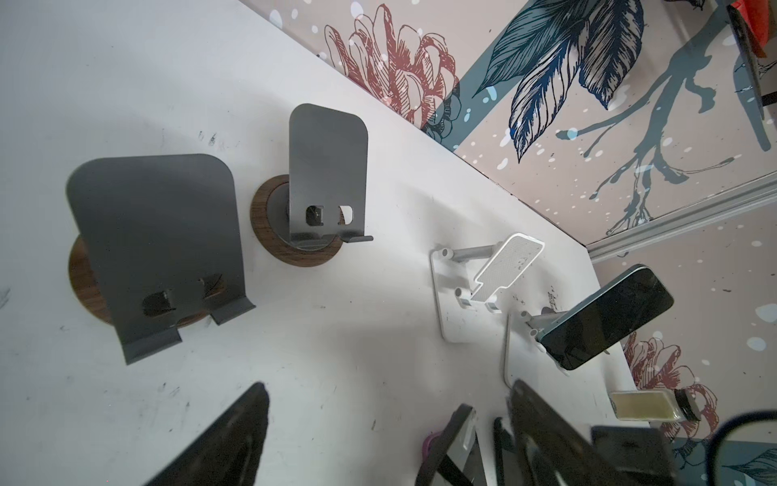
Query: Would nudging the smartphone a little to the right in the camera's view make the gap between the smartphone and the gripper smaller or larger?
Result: Larger.
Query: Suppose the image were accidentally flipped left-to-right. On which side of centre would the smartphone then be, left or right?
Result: Left.
